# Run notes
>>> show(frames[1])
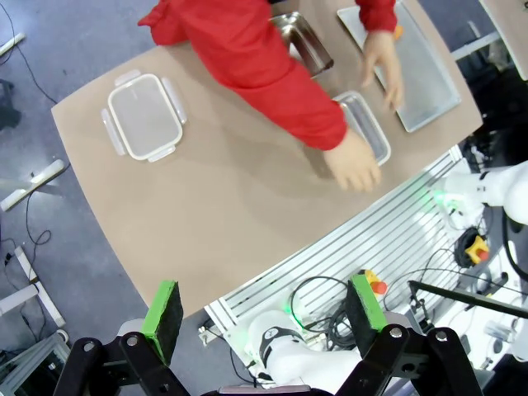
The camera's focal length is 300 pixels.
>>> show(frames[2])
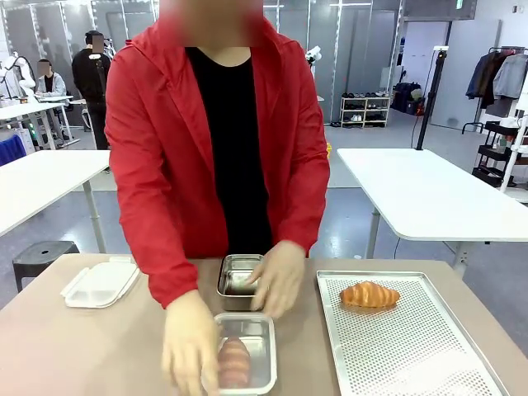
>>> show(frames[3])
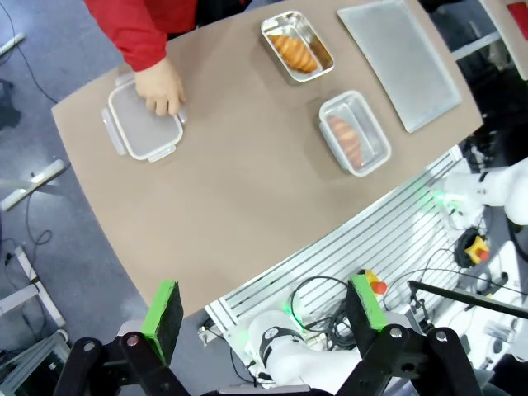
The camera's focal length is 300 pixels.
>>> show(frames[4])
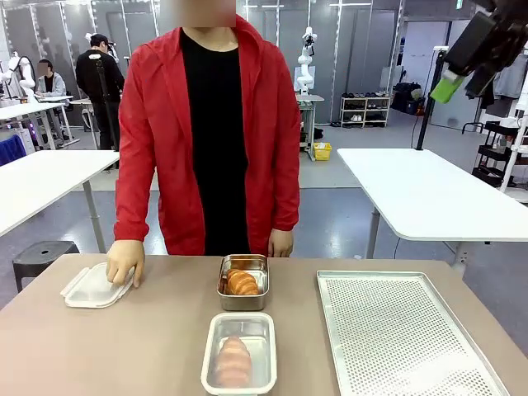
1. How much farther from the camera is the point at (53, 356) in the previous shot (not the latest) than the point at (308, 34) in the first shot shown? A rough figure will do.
0.47 metres
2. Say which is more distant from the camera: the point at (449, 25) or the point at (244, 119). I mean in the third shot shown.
The point at (449, 25)
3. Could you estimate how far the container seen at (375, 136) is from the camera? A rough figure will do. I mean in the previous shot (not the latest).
About 0.69 metres
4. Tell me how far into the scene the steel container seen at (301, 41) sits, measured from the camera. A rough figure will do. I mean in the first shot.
About 0.69 metres
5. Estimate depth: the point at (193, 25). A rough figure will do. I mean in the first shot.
About 0.39 metres
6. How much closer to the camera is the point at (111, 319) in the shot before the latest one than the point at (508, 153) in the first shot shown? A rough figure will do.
0.48 metres
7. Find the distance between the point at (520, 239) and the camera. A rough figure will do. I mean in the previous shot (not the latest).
About 1.82 metres
